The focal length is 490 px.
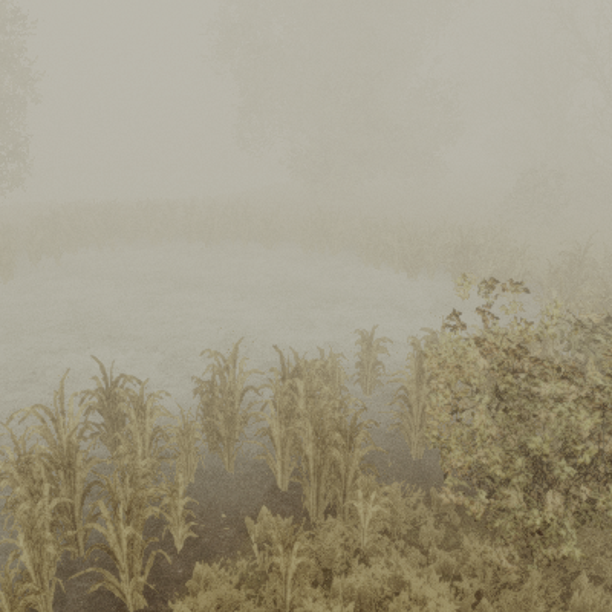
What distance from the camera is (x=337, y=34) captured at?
101ft

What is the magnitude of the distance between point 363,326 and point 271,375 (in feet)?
12.9

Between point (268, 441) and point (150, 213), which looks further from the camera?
point (150, 213)

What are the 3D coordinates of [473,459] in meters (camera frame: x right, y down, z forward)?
(1.84, 1.72, 5.86)

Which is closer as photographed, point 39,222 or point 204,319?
point 204,319

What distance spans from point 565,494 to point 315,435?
278 cm

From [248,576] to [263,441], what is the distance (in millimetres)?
2800

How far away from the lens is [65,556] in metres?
5.97

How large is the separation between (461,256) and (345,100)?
1639cm

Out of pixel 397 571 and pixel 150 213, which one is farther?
pixel 150 213

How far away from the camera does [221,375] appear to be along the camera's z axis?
8.13m

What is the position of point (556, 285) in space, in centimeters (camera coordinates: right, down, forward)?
(695, -62, 1501)

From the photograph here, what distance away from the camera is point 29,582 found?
166 inches

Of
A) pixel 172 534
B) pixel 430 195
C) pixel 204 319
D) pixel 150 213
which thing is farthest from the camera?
pixel 430 195

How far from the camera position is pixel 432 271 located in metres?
18.0

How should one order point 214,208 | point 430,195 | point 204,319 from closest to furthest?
point 204,319, point 214,208, point 430,195

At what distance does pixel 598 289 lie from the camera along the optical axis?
13.2 m

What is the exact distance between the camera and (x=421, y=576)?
5.95m

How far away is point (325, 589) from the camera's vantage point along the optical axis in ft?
19.2

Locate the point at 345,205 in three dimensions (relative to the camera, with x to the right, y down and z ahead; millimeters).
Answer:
(2346, -6639, 32711)

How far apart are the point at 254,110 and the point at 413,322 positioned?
2127 cm
